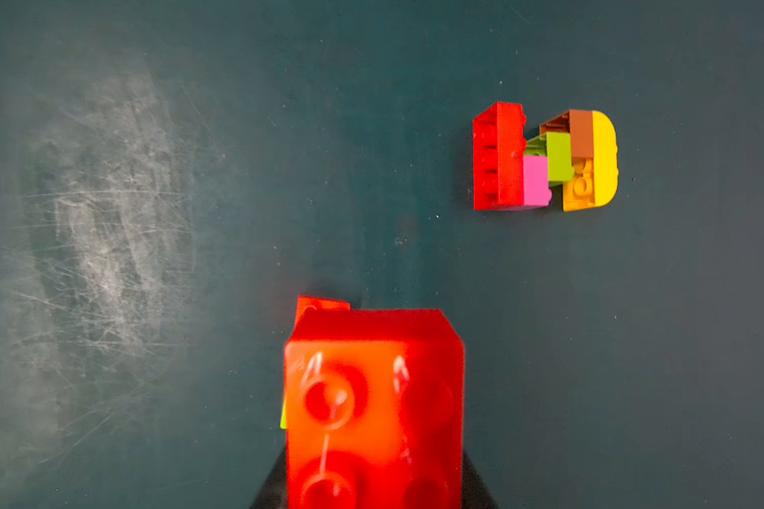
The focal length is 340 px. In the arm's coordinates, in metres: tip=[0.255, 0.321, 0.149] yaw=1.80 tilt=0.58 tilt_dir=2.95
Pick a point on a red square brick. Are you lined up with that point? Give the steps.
Red square brick: pixel (374, 403)
Spot straight below the gripper: (362, 445)
Gap right in the image ≈ -0.006 m (as if seen from straight overhead; perspective puts the point's pixel right of the landing spot)
Gap up in the image ≈ 0.022 m
Image right, in the arm's axes = (cos(yaw), sin(yaw)) = (cos(1.80), sin(1.80)) = (-0.227, 0.974)
Image up, in the arm's axes = (-sin(yaw), cos(yaw)) = (-0.974, -0.227)
Move = gap right · image right + gap up · image up = -0.006 · (-0.227, 0.974) + 0.022 · (-0.974, -0.227) = (-0.020, -0.011) m
Target = tip + move = (0.255, 0.321) + (-0.020, -0.011) = (0.235, 0.310) m
Distance to move = √((-0.020)² + (-0.011)²) = 0.023 m
Lined up (within 0.02 m)? 0.023 ≥ 0.02, so no
